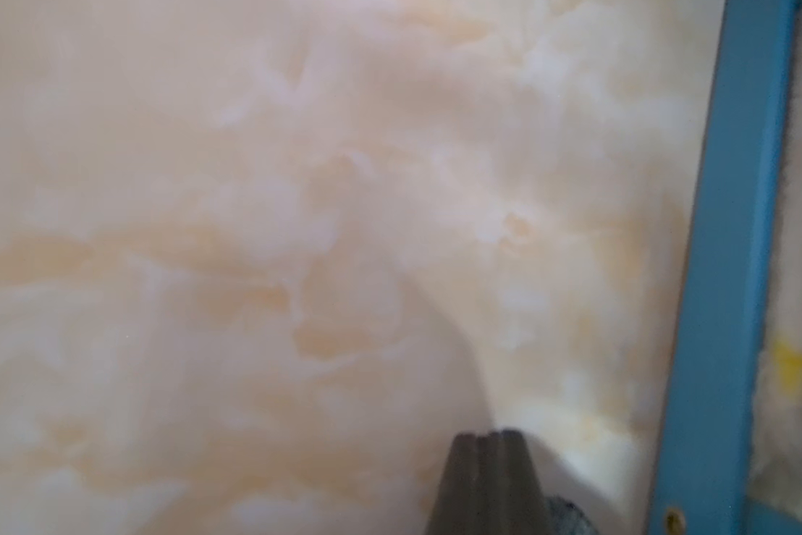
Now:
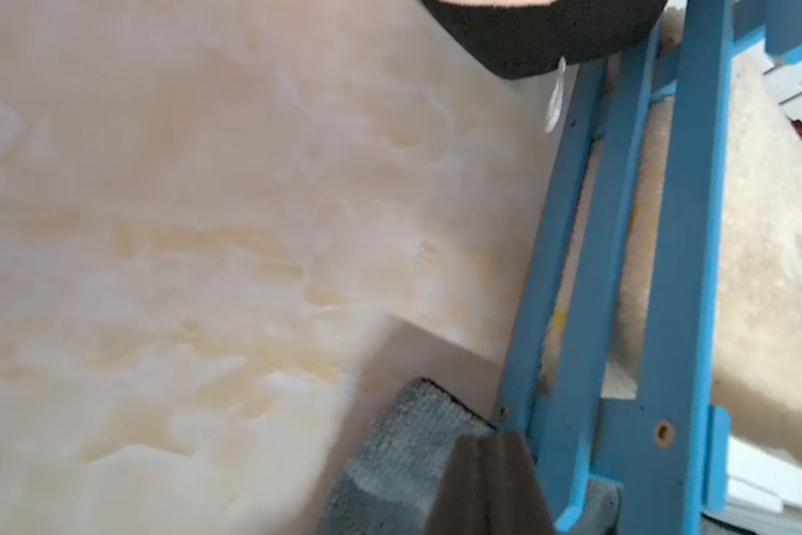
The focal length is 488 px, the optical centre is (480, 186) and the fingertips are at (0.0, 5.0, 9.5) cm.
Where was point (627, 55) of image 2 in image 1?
out of view
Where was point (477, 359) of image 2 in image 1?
[617, 420]
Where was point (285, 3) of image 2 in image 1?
out of view
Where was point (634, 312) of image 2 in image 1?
out of view
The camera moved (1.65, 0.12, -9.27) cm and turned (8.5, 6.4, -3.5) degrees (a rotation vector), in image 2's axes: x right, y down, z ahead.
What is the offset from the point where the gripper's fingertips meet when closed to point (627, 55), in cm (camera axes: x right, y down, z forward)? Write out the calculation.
In image 1: out of view, so can't triangulate
Depth ≈ 22.4 cm
Right of the camera ≈ 6.8 cm
Down from the camera ≈ -5.6 cm
Offset = (right, down, depth) - fingertips = (6.8, -5.6, 22.4) - (0.0, 5.0, 9.5) = (6.8, -10.6, 12.9) cm
Would the fingertips close on that exact spot? no
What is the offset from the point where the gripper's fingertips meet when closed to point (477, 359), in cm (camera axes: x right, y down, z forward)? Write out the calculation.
In image 1: (617, 420)
Lens distortion: small
Without the rotation = (617, 420) rotated by (-8.5, -6.4, 3.5) degrees = (552, 516)
Disparity in y = 516 - 359 = 157 px
Pixels from centre = 516 - 186 = 330 px
Depth = (focal length · move down - pixels from centre · move ahead) / disparity = (488 · 0.12 - 330 · (-9.27)) / 157 = (58.56 - (-3059.1)) / 157 = 3117.66 / 157 = 19.9 cm
Right of the camera ≈ -0.1 cm
Down from the camera ≈ 6.6 cm
Offset = (right, down, depth) - fingertips = (-0.1, 6.6, 19.9) - (0.0, 5.0, 9.5) = (-0.1, 1.6, 10.4) cm
Would the fingertips close on that exact spot? no
